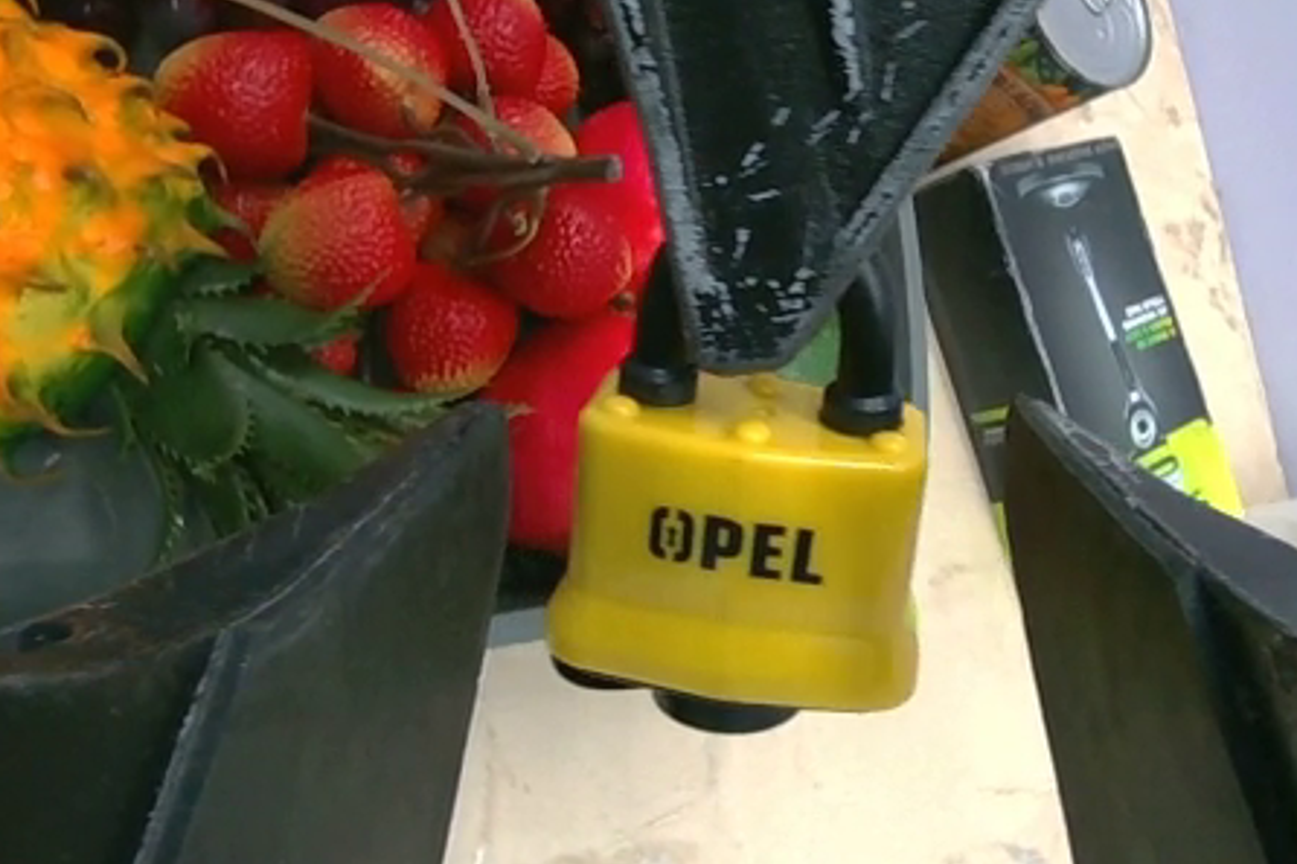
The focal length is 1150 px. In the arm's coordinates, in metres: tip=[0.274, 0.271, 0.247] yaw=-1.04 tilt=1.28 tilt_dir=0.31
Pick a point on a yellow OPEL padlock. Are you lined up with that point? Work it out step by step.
Yellow OPEL padlock: at (751, 504)
Spot straight below the gripper: (753, 425)
Gap right in the image ≈ -0.004 m
Gap up in the image ≈ -0.011 m
Image right, in the arm's axes = (cos(yaw), sin(yaw)) = (cos(-1.04), sin(-1.04)) = (0.506, -0.862)
Image up, in the arm's axes = (-sin(yaw), cos(yaw)) = (0.862, 0.506)
Move = gap right · image right + gap up · image up = -0.004 · (0.506, -0.862) + (-0.011) · (0.862, 0.506) = (-0.012, -0.002) m
Target = tip + move = (0.274, 0.271) + (-0.012, -0.002) = (0.262, 0.269) m
Distance to move = √((-0.012)² + (-0.002)²) = 0.012 m
Lined up (within 0.02 m)? 0.012 < 0.02, so yes
